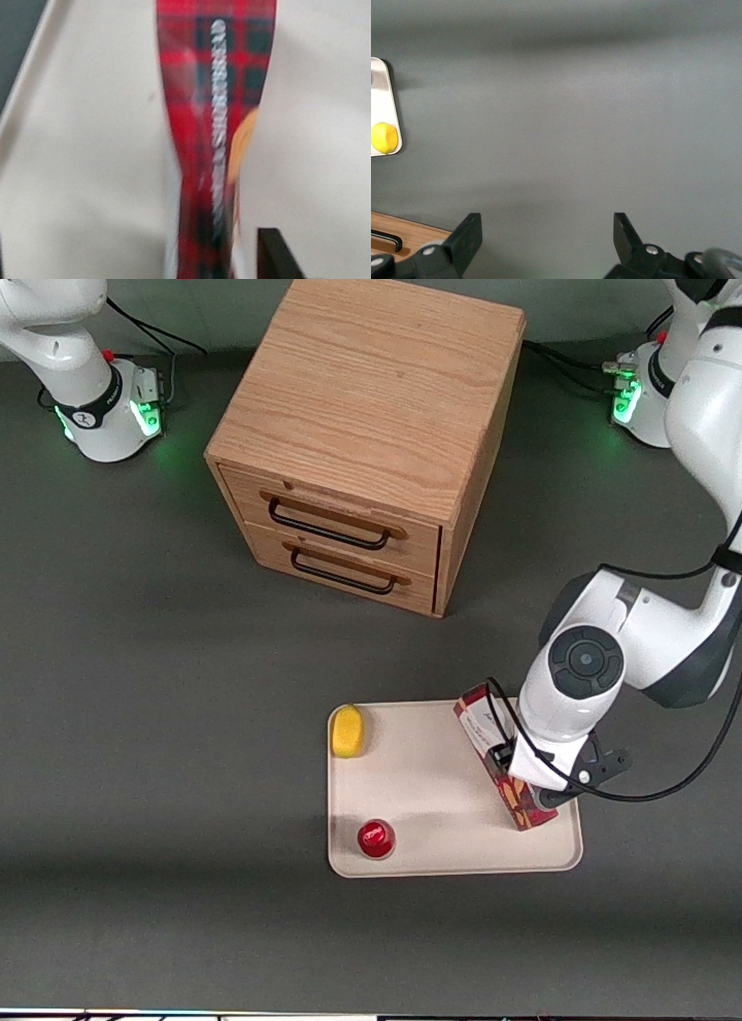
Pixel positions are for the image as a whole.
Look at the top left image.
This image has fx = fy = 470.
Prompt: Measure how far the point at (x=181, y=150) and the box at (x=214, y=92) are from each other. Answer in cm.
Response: About 2.2 cm

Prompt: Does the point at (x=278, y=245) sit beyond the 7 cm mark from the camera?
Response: Yes

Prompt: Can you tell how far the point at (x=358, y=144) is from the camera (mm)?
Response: About 265 mm

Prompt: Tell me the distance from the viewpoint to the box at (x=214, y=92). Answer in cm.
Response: About 15.0 cm

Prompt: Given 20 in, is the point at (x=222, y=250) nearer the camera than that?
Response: Yes

